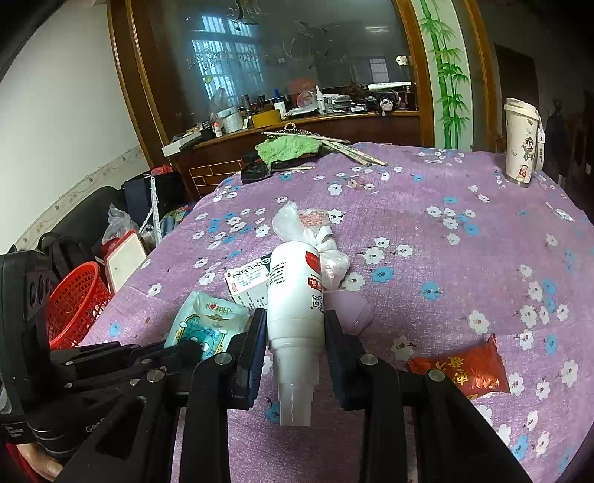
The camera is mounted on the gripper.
Q: Which lies at a shorter distance from the camera: the surface at 338,435 or the surface at 118,265?
A: the surface at 338,435
Q: How much distance separates the camera from the surface at 413,225 in mm?
A: 260 mm
Q: Work out whether the surface at 269,437 or the surface at 269,140 is the more distant one.
A: the surface at 269,140
Q: which one closer to camera, the surface at 293,251 or the surface at 107,236?
A: the surface at 293,251
